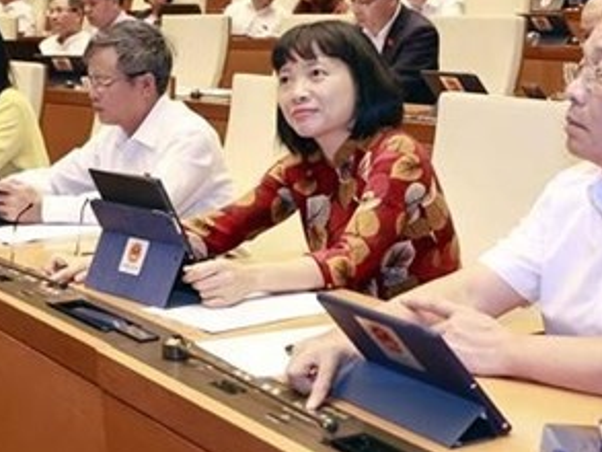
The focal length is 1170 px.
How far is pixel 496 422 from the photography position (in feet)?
3.95

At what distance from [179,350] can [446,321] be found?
33cm

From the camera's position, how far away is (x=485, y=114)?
2.26 meters

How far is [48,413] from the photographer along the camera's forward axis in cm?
168

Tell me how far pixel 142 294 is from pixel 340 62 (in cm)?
52

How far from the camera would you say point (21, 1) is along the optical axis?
7.82 meters

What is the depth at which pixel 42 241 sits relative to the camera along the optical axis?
2.24 m

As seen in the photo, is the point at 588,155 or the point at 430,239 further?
the point at 430,239

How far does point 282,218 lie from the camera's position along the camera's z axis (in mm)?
2171

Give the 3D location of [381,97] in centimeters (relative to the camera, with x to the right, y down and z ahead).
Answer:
(14, -22, 198)

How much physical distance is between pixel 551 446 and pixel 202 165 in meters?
1.45

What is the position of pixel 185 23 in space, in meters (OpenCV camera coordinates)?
(-0.53, -0.94, 5.37)

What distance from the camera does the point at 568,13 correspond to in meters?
5.60

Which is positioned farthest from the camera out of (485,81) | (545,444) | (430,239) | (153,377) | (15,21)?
(15,21)

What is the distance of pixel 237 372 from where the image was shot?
1.40 m

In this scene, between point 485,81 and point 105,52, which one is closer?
point 105,52

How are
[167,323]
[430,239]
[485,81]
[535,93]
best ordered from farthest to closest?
[485,81] → [535,93] → [430,239] → [167,323]

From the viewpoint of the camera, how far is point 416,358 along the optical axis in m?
1.21

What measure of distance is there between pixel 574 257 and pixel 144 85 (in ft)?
3.95

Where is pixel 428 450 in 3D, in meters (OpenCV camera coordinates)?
(0.13, 0.22, 1.17)

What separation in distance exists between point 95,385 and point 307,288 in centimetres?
42

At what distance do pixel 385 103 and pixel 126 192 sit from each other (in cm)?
49
